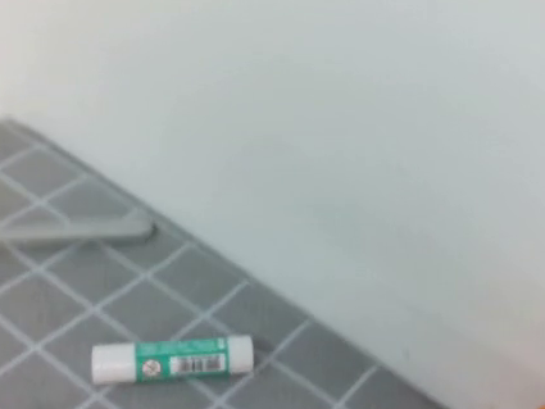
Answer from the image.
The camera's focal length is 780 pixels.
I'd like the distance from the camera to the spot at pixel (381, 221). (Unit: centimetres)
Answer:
37.7 cm
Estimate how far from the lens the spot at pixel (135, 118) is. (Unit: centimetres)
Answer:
46.9 cm
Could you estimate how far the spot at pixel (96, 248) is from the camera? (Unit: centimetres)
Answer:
48.0 cm
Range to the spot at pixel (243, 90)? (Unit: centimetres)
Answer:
39.8 cm
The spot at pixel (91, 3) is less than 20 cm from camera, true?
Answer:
no
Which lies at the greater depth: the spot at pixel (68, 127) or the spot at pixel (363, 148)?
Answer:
the spot at pixel (68, 127)
